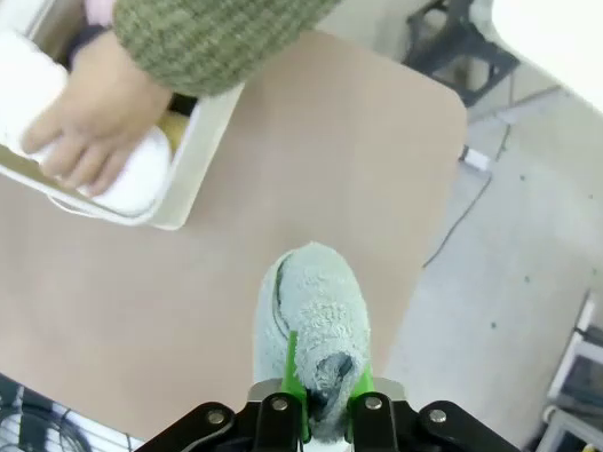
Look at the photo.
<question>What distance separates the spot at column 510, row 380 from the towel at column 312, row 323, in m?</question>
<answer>1.75 m</answer>
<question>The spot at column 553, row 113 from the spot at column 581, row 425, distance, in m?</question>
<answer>1.34 m</answer>
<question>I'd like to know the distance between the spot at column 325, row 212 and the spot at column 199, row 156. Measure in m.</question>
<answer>0.17 m</answer>
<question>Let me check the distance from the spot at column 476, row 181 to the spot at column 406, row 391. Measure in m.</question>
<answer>0.85 m</answer>
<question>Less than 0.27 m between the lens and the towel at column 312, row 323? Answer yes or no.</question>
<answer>yes</answer>
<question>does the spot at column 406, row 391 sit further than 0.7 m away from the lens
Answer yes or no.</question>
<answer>yes</answer>
